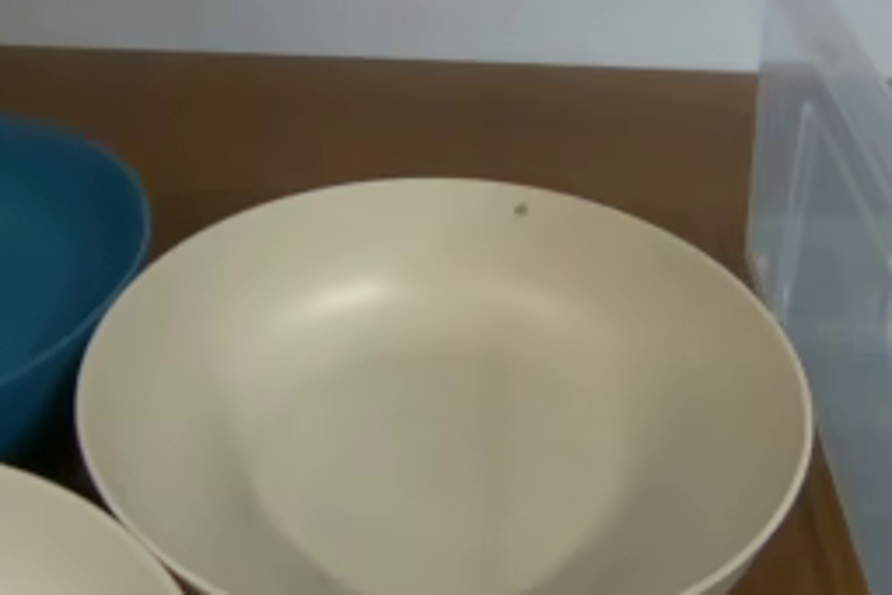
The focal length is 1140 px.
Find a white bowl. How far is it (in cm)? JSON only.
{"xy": [446, 397], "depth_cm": 37.5}
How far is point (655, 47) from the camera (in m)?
0.616
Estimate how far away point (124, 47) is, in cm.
63.6
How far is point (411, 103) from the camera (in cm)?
57.7
